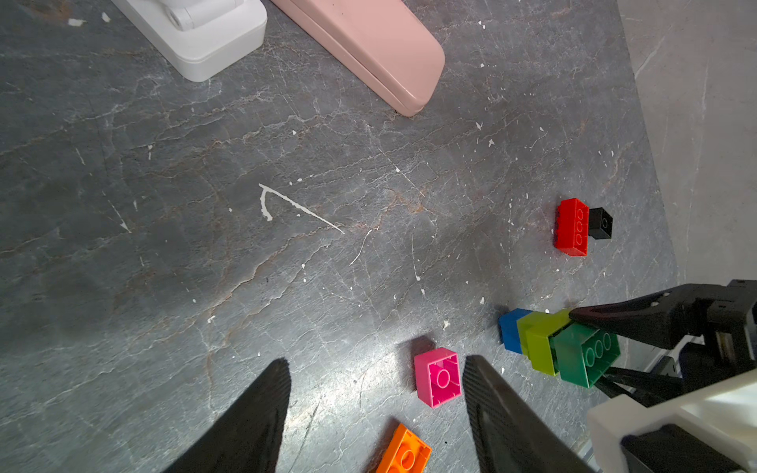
If every pixel's x is replaced by the image width minus x, which side of the orange brick @ (403,452) does the red brick @ (570,227) land on, left or right?
(A) right
(B) left

B

Suppose a check flags an error unless the red brick @ (570,227) sits left of the gripper from the camera's view. Would the check pass?
(A) no
(B) yes

A

Which statement about distance from the camera is true: the pink brick @ (438,377) is nearer or the black brick @ (602,223) is nearer?
(A) the black brick is nearer
(B) the pink brick is nearer

B

Sideways bump of the pink brick @ (438,377) with the gripper: leading edge is left or right, camera view?
(A) left
(B) right

B

